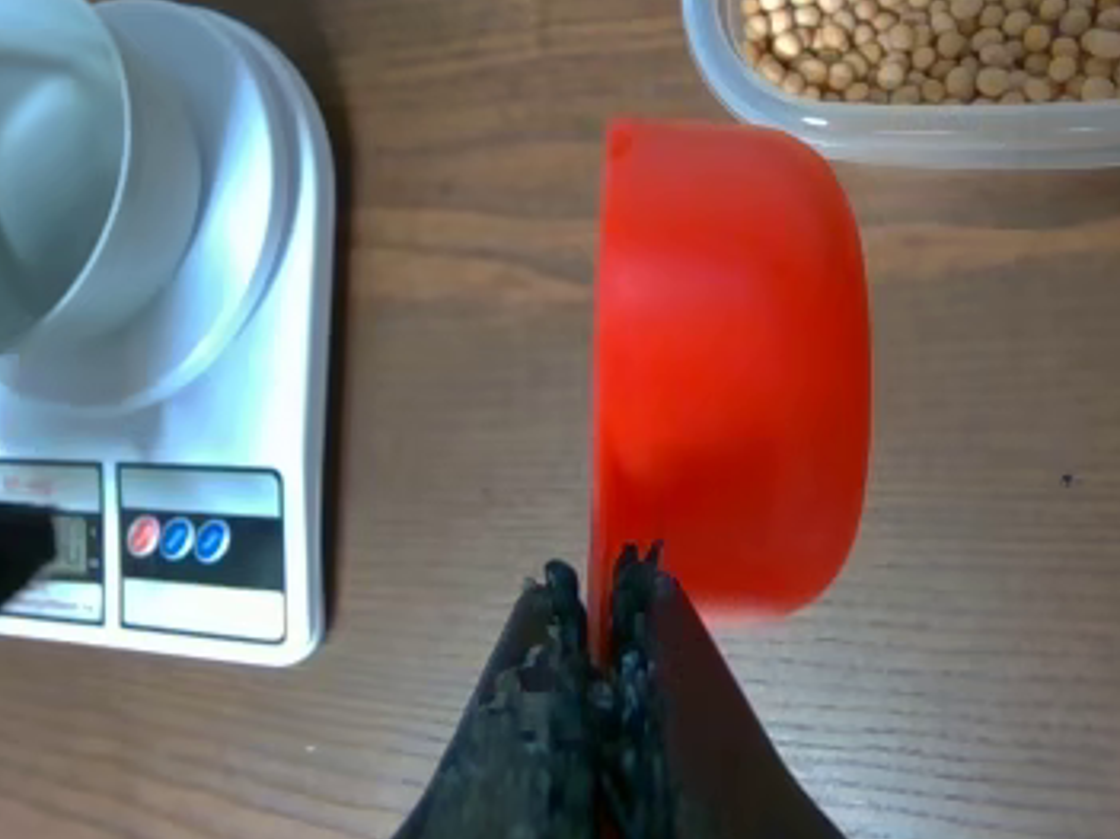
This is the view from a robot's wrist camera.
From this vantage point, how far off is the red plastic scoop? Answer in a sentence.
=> The scene depth at the red plastic scoop is 10.7 centimetres.
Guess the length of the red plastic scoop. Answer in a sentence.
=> The span of the red plastic scoop along its longest direction is 5.5 centimetres.
